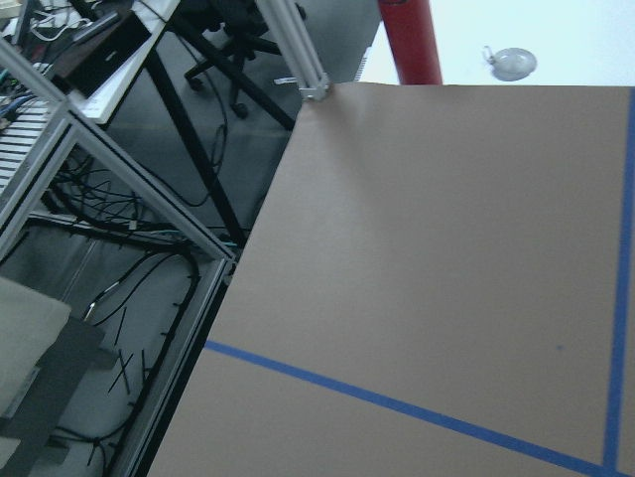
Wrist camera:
**Question:** Please give distance of the spot at pixel (614, 433) from the spot at pixel (380, 216). [inches] No need to be exact.
**Answer:** approximately 12 inches

**Question:** Please give distance of the spot at pixel (584, 40) from the spot at pixel (330, 301). [inches] No need to be exact.
**Answer:** approximately 21 inches

**Question:** Please give distance of the spot at pixel (238, 127) from the spot at pixel (267, 455). [inches] No need to be exact.
**Answer:** approximately 68 inches

**Question:** Estimate how far from the lens the spot at pixel (238, 127) is. [inches] No need to be exact.
**Answer:** approximately 78 inches

**Question:** What distance is the spot at pixel (614, 433) from the camera at, in inches? No need to be exact.
**Answer:** approximately 14 inches

**Question:** which is nearer, the spot at pixel (584, 40) or the spot at pixel (330, 301)
**Answer:** the spot at pixel (330, 301)

**Question:** Depth estimate for the spot at pixel (518, 46), please. [inches] No need to be exact.
**Answer:** approximately 27 inches

